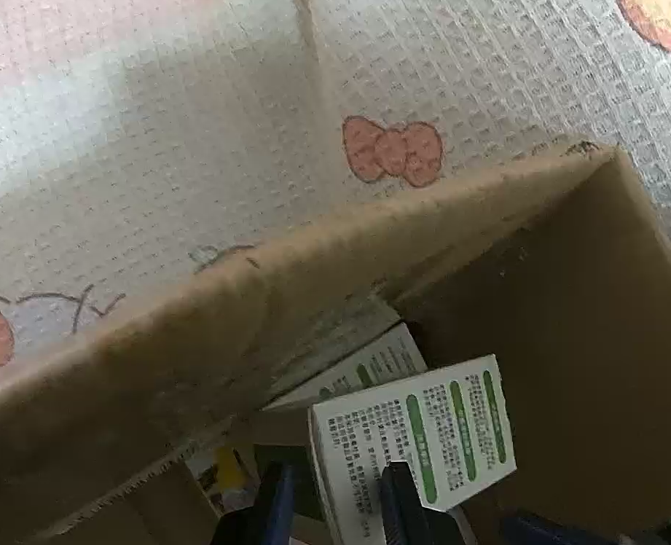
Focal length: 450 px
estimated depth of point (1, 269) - 171 mm.
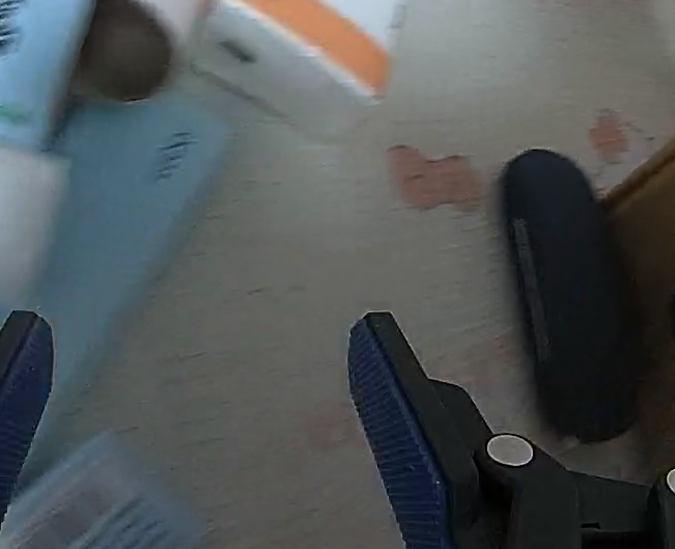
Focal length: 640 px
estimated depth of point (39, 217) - 152 mm.
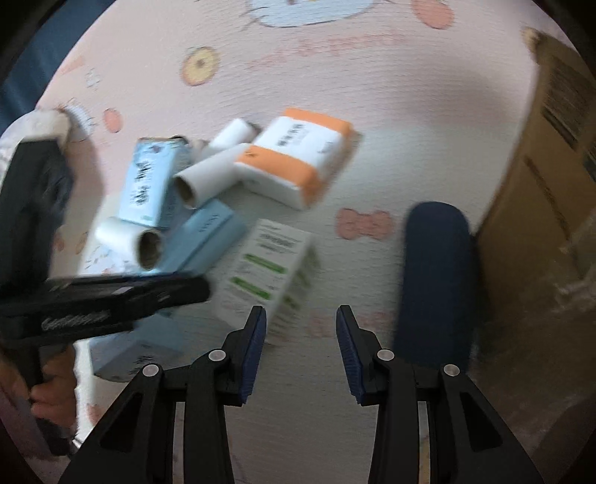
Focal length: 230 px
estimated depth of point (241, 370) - 70 mm.
